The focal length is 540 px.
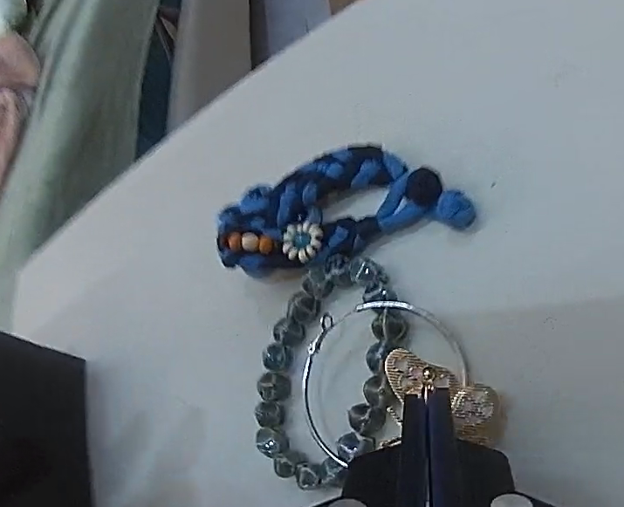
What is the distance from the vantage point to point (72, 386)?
0.838ft

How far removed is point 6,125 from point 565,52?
0.596 metres

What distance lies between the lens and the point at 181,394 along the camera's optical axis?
0.212m

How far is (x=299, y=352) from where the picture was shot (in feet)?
0.590

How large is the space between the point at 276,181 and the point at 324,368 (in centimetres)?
8.3

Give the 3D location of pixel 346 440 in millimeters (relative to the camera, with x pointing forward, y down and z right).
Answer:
(152, 55, 9)

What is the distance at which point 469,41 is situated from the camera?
182 millimetres

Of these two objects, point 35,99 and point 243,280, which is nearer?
point 243,280

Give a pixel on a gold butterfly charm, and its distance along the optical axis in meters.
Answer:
(480, 407), 0.128 meters

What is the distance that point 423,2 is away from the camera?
20.5 cm

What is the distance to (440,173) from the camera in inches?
6.67

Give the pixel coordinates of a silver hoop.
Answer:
(316, 366)

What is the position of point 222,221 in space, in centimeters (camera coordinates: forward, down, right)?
(20.1, -1.2, -3.4)

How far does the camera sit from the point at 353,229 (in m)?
0.173

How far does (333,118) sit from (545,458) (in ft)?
0.489

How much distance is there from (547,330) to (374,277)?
56 millimetres

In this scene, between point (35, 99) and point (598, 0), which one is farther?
point (35, 99)

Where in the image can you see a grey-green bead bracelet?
[270, 386]

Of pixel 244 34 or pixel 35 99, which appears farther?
pixel 244 34

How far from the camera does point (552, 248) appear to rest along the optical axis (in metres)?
0.136
